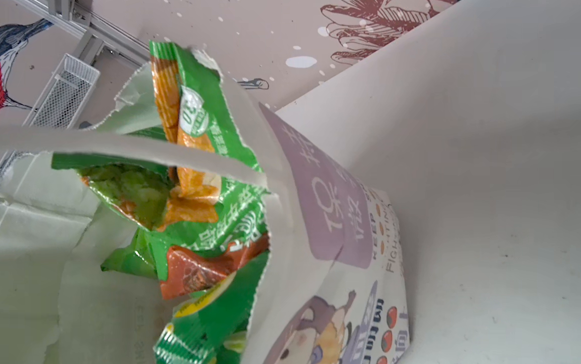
Q1. please estimate depth for pixel (177, 125)
A: 15.8 cm
B: 10.4 cm
A1. A

Q2. Identify whichever of pixel (365, 286) and pixel (384, 331) lies farther from the camera.
A: pixel (365, 286)
B: pixel (384, 331)
A2. B

Q3. Say whether pixel (277, 144) is located less than 7 cm from the camera that shot this.
A: No
B: Yes
A3. A

